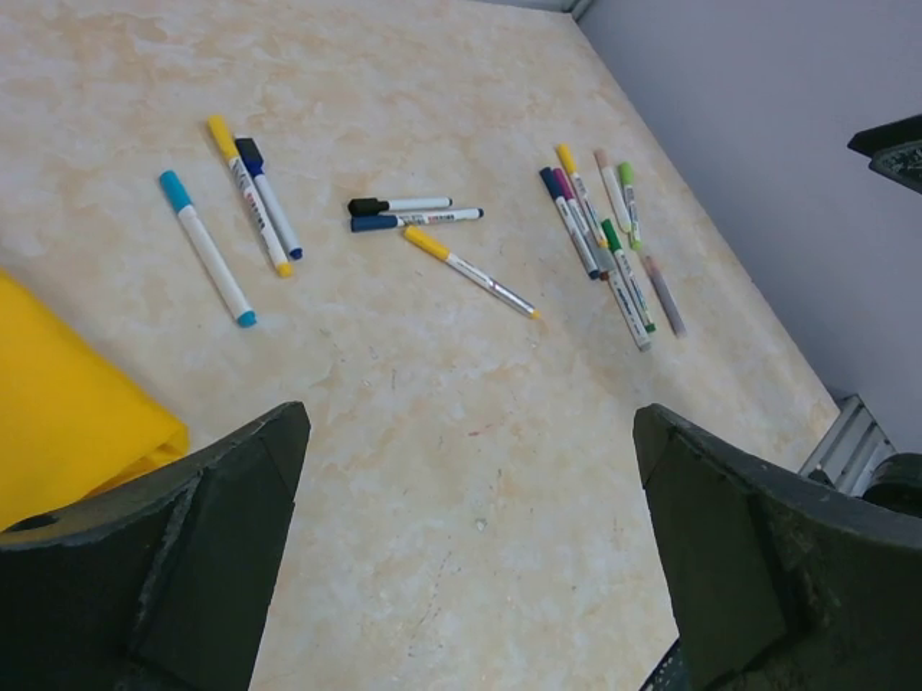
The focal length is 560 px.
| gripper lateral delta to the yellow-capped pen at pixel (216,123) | Left 7.6 inches. |
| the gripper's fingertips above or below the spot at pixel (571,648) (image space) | Above. |
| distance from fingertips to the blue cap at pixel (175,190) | 13.0 inches. |
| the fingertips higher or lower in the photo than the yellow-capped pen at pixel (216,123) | Lower. |
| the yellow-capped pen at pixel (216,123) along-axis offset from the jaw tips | 12.4 inches. |
